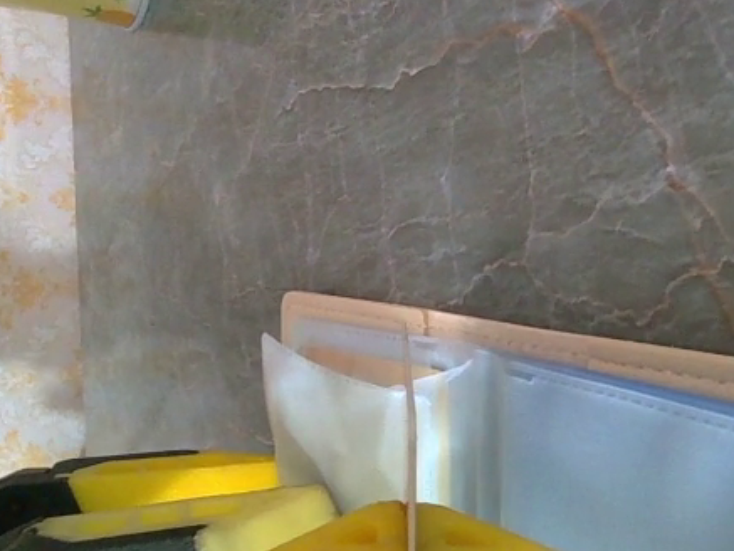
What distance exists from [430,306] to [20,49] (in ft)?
1.56

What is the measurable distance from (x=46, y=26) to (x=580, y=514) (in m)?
0.53

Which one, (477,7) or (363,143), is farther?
(363,143)

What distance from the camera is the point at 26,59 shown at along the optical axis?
50.0 centimetres

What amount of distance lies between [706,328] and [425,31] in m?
0.08

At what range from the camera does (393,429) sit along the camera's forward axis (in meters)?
0.13

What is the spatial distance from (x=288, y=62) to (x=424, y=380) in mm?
102

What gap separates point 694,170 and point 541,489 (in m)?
0.06

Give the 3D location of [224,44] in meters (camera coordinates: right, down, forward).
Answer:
(-0.047, -0.077, 0.225)

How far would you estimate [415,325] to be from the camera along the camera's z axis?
14.3 cm

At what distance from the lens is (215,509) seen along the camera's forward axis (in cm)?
14.0

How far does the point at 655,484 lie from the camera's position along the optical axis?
0.09 meters

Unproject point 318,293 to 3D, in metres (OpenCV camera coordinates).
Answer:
(-0.013, 0.005, 0.180)

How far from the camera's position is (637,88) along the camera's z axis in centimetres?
9.6

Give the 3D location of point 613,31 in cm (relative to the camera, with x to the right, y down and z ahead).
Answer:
(3.8, -3.8, 9.8)

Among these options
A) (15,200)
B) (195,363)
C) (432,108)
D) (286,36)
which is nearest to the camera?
(432,108)

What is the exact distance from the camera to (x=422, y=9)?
0.14 m

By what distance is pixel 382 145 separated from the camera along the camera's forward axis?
0.497ft

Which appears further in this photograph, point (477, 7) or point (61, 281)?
point (61, 281)

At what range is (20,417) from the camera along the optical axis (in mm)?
537

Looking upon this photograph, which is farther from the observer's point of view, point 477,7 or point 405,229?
point 405,229

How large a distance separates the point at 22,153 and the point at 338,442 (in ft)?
1.51

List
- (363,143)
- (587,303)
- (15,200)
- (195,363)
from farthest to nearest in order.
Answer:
(15,200)
(195,363)
(363,143)
(587,303)
